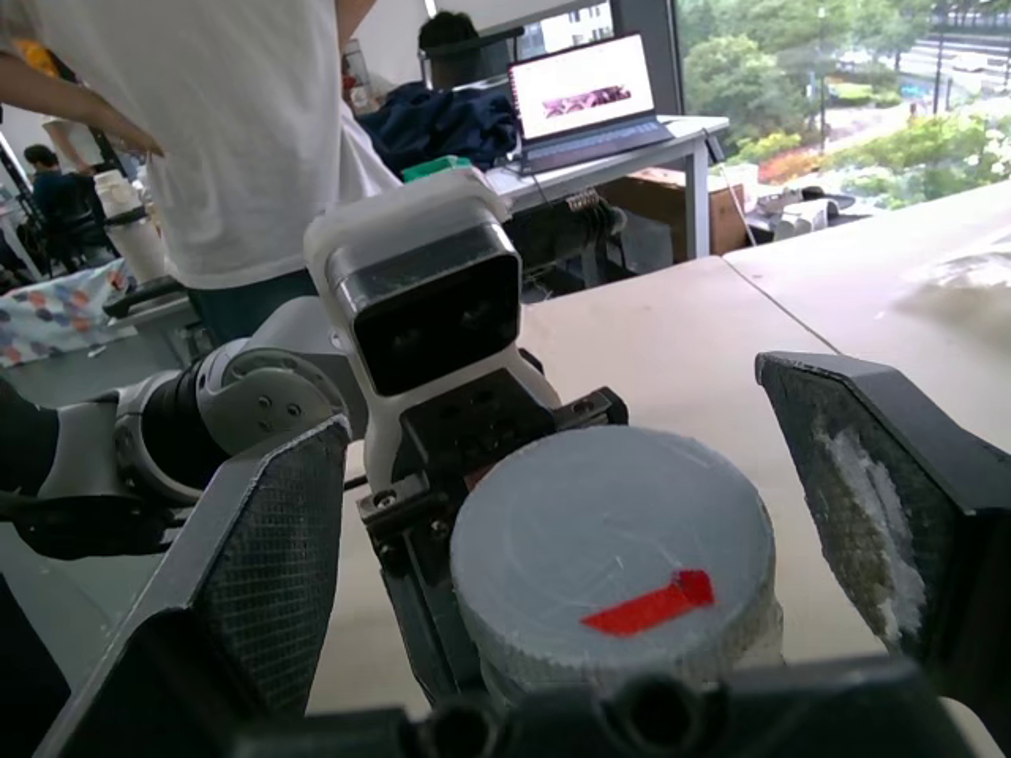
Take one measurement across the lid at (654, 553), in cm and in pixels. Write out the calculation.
Real size ~ 4.0 cm
Edges: (453, 574), (775, 542)
Size in pixels = sqrt((775 - 453)**2 + (574 - 542)**2) = 324 px
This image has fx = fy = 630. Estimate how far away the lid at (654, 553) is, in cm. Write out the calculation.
Distance = focal length * real size / size in pixels = 630 * 4.0 / 324 = 7.8 cm
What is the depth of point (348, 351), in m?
0.148
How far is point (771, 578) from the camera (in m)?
0.072
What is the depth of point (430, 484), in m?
0.142
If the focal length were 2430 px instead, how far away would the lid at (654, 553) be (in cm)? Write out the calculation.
Distance = focal length * real size / size in pixels = 2430 * 4.0 / 324 = 30.0 cm
